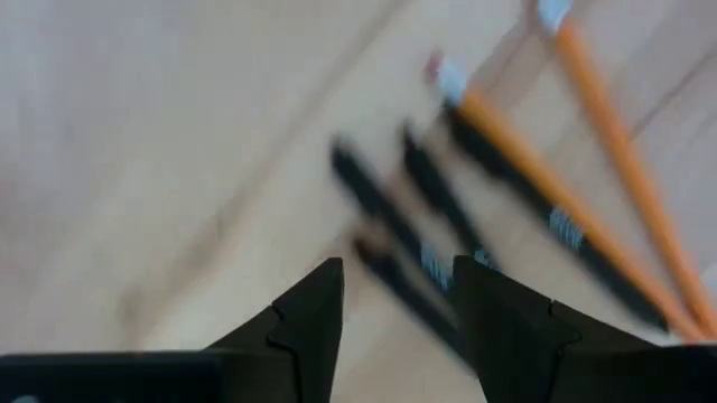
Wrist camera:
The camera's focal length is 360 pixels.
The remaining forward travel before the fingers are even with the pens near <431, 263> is 5 cm.
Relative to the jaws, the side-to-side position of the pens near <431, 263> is 2 cm to the right.
